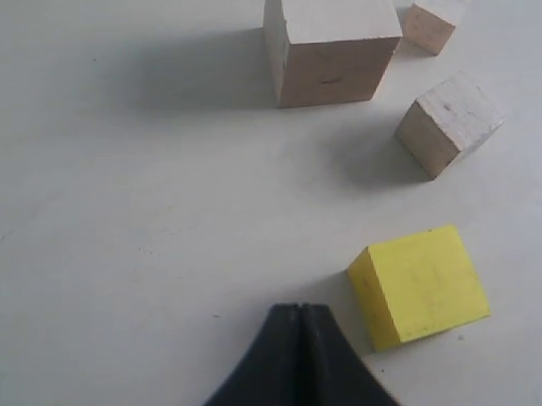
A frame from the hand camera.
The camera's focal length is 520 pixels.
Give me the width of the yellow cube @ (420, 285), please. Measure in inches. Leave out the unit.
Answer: 3.1
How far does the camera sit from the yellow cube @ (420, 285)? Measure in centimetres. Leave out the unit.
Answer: 30.5
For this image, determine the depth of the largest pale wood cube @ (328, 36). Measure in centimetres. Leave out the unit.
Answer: 34.5
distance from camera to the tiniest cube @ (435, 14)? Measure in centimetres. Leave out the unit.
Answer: 42.2
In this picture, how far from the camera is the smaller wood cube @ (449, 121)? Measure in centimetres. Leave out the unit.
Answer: 36.6
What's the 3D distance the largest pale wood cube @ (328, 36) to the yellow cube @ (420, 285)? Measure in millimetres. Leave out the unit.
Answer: 169
